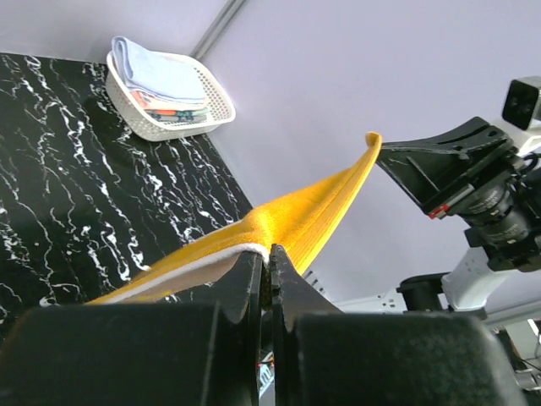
The estimated depth of the point at (x=4, y=226) from the camera is 51 cm.
Of the two, the point at (x=26, y=384) and the point at (x=82, y=167), the one nearest the camera is the point at (x=26, y=384).
The photo places the point at (x=428, y=173) at a depth of 33 cm.
Out of the point at (x=384, y=223) and the point at (x=412, y=392), the one further from the camera is the point at (x=384, y=223).
In the real scene, the point at (x=384, y=223) and the point at (x=26, y=384) are separated by 88 cm, point to point.
The z-distance from the camera to the point at (x=308, y=68) is 86 cm.
Taking depth into account, the point at (x=82, y=167) and the point at (x=428, y=173) are 63 cm apart.
From the point at (x=4, y=226) to the point at (x=308, y=68) it is 73 cm.
